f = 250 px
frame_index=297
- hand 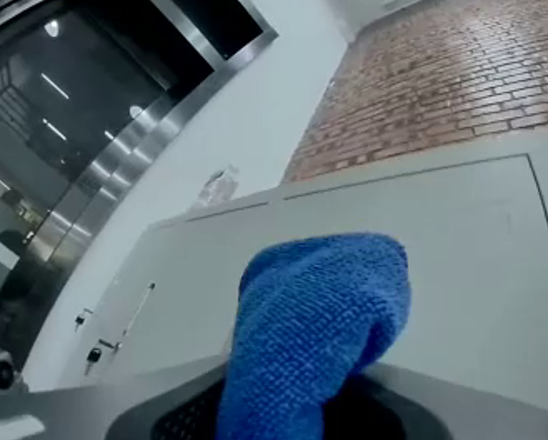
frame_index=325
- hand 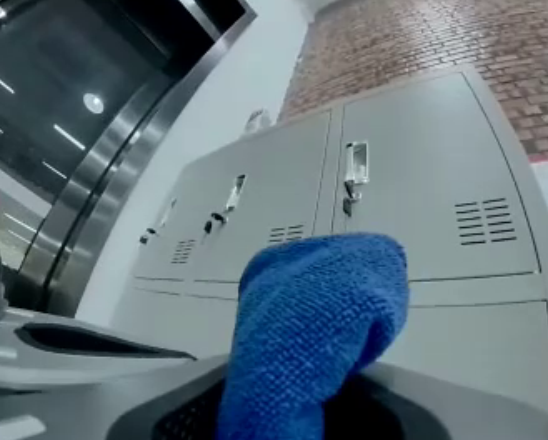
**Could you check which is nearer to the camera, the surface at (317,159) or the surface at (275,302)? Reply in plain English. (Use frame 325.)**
The surface at (275,302) is the nearer one.

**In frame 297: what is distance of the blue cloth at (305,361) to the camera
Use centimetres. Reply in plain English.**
Approximately 6.1 cm.

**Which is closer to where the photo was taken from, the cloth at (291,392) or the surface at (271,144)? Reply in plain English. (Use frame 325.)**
It's the cloth at (291,392).

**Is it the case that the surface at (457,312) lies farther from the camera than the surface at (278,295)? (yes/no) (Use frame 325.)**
Yes

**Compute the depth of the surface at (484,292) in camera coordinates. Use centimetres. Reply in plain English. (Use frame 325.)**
Roughly 20.9 cm.

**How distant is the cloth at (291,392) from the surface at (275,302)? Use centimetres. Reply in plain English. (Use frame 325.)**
About 2.6 cm.

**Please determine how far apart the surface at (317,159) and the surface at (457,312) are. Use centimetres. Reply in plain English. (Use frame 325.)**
That's roughly 35.9 cm.

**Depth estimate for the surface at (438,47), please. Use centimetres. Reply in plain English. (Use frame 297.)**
It's roughly 122.2 cm from the lens.

